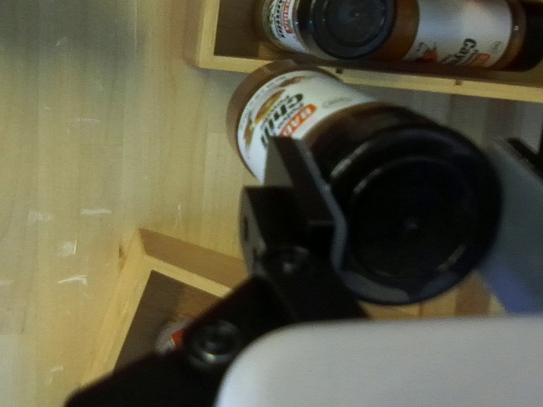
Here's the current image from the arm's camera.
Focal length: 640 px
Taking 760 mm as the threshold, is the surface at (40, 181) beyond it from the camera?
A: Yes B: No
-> B: No
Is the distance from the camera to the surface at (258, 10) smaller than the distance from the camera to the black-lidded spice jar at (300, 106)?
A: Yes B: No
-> B: No
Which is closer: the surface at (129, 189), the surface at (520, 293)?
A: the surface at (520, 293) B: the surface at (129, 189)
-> A: the surface at (520, 293)
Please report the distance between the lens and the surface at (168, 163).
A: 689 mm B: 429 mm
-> B: 429 mm
